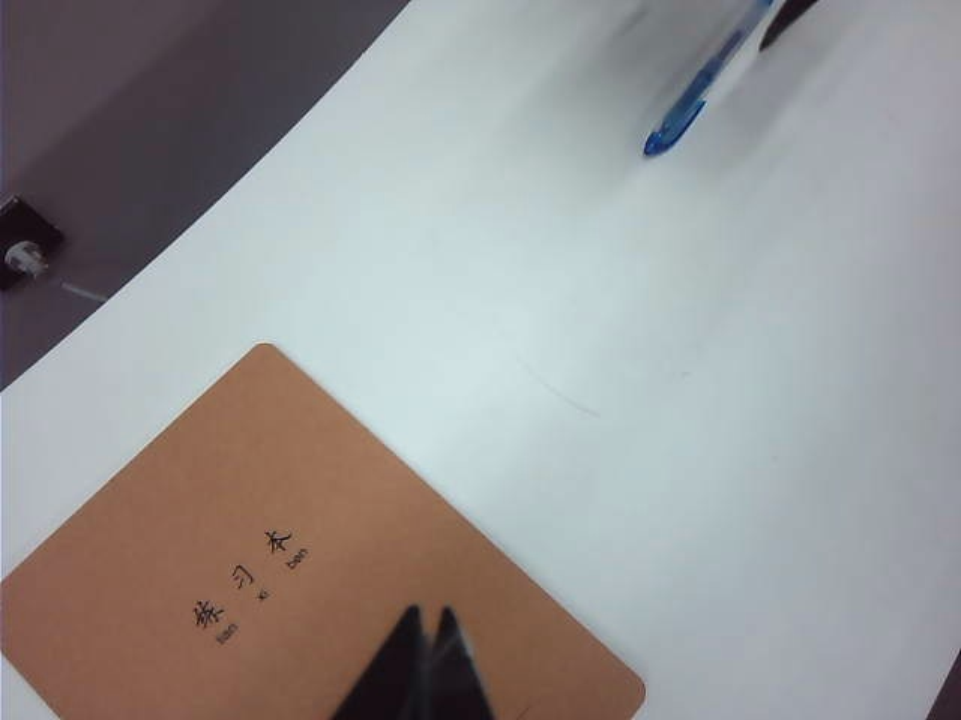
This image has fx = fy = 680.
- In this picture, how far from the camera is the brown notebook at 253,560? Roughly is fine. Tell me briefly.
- Close to 32cm.
